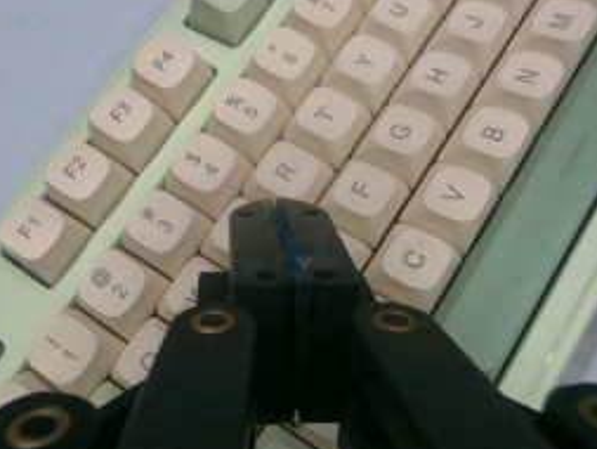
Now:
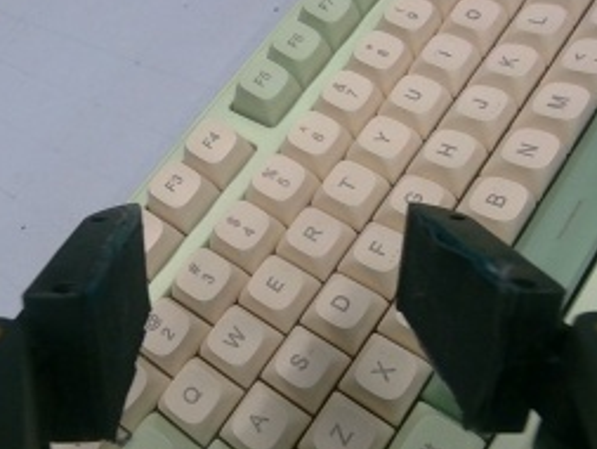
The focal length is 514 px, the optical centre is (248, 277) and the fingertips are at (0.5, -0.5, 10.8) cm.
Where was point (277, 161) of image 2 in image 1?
[242, 87]
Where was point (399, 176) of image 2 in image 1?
[383, 105]
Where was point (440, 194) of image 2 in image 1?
[430, 127]
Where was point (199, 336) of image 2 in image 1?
[157, 293]
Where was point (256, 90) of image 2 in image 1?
[216, 2]
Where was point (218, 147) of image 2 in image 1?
[172, 69]
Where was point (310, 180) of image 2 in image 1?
[281, 110]
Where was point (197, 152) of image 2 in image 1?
[147, 75]
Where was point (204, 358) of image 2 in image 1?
[162, 317]
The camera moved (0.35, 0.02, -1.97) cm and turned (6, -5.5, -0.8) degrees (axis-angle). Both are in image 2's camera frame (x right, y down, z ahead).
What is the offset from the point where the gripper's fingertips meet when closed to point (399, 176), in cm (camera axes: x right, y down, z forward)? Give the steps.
Match in image 1: (383, 105)
Lens distortion: small
Without the rotation = (383, 105) rotated by (-6, 5.5, 0.8) degrees = (435, 161)
Parallax in x = 435 - 399 = 36 px
Pixels from centre = 435 - 248 = 187 px
Depth = (focal length × move right - pixels from centre × move ahead) / parallax = (514 × 0.35 - 187 × (-1.97)) / 36 = (179.9 - (-368.39)) / 36 = 548.29 / 36 = 15.2 cm
Right of the camera = (x - centre x) × depth / focal length = (399 - 248) × 15.2 / 514 = 4.5 cm
Down from the camera = (y - centre y) × depth / focal length = (176 - 277) × 15.2 / 514 = -3.0 cm
Offset = (right, down, depth) - fingertips = (4.5, -3.0, 15.2) - (0.5, -0.5, 10.8) = (4.0, -2.5, 4.4) cm
Would the fingertips close on that exact spot? no
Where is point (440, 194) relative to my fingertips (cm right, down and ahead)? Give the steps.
Match in image 1: (430, 127)
Lens distortion: small
Without the rotation = (430, 127) rotated by (-6, 5.5, 0.8) degrees = (484, 182)
Parallax in x = 484 - 440 = 44 px
Pixels from centre = 484 - 248 = 236 px
Depth = (focal length × move right - pixels from centre × move ahead) / parallax = (514 × 0.35 - 236 × (-1.97)) / 44 = (179.9 - (-464.92)) / 44 = 644.82 / 44 = 14.7 cm
Right of the camera = (x - centre x) × depth / focal length = (440 - 248) × 14.7 / 514 = 5.5 cm
Down from the camera = (y - centre y) × depth / focal length = (194 - 277) × 14.7 / 514 = -2.4 cm
Offset = (right, down, depth) - fingertips = (5.5, -2.4, 14.7) - (0.5, -0.5, 10.8) = (5.0, -1.9, 3.9) cm
Would the fingertips close on that exact spot? no
